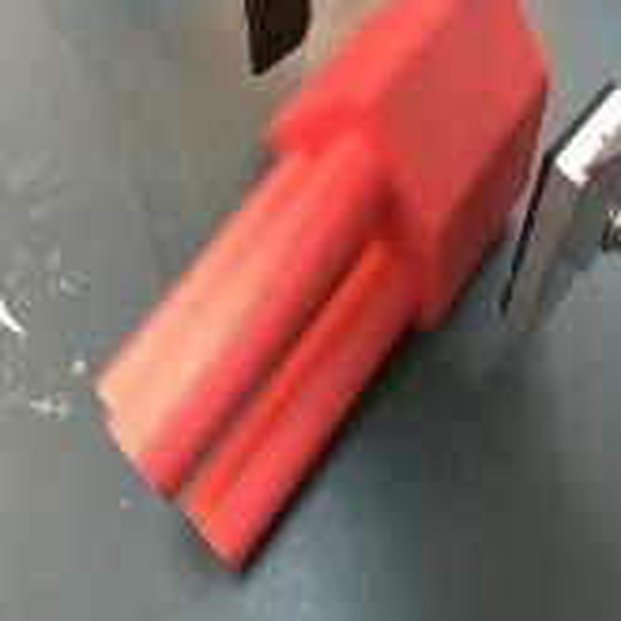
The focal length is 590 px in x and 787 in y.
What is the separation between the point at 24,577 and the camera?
0.443 ft

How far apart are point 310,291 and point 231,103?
0.090m

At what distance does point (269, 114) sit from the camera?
18.0 centimetres

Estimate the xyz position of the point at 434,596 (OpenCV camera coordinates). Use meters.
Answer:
(0.026, 0.045, 0.124)

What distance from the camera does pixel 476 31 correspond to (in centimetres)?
11.3

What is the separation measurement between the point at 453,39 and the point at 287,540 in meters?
0.086

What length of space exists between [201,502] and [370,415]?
0.042m

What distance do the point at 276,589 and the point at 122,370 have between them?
4.7 centimetres

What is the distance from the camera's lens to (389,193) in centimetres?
11.4

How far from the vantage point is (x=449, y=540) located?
128mm

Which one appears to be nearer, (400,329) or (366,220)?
(366,220)

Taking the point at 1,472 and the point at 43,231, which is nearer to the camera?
the point at 1,472

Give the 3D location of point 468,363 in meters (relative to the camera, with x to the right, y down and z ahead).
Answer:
(0.039, 0.010, 0.143)

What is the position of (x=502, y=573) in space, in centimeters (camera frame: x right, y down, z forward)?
(4.1, 4.2, 12.4)

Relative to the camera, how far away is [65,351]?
156mm

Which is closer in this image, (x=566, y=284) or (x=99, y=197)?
(x=566, y=284)

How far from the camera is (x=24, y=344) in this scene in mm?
158

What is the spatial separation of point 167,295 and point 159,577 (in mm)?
54

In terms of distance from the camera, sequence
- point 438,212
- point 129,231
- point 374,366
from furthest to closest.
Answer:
point 129,231
point 374,366
point 438,212

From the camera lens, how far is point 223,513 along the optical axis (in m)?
0.120

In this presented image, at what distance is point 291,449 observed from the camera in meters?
0.124

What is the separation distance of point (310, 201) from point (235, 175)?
6.7cm

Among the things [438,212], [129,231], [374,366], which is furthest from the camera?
[129,231]
